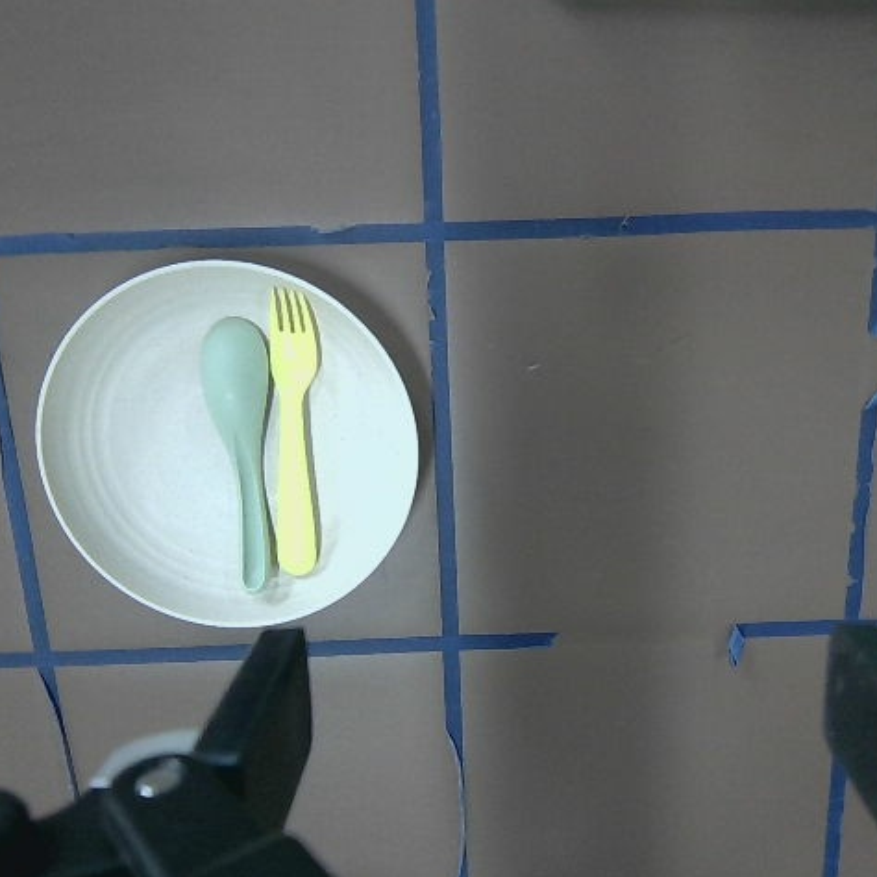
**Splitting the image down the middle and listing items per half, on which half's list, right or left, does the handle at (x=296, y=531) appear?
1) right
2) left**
2

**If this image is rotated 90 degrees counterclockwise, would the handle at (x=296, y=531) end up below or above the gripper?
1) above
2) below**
2

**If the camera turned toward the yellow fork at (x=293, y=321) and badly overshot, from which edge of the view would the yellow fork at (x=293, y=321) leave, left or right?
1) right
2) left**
1

